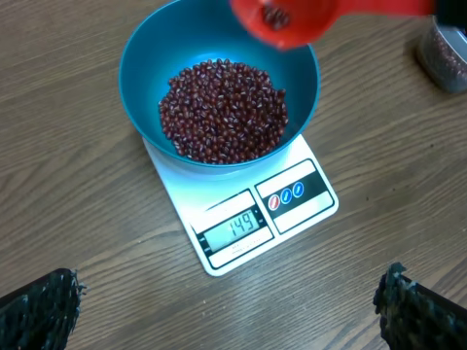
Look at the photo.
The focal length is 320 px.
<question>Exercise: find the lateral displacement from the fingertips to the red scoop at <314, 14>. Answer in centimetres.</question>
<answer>right: 4.6 centimeters</answer>
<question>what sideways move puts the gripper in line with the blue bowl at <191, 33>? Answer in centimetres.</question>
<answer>left: 4.2 centimeters</answer>
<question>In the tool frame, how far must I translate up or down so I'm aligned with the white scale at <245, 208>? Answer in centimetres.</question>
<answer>down: 9.8 centimeters</answer>
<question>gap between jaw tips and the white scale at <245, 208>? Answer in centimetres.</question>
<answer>22.4 centimeters</answer>
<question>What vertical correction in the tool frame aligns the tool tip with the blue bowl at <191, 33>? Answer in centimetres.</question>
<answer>up: 6.1 centimeters</answer>
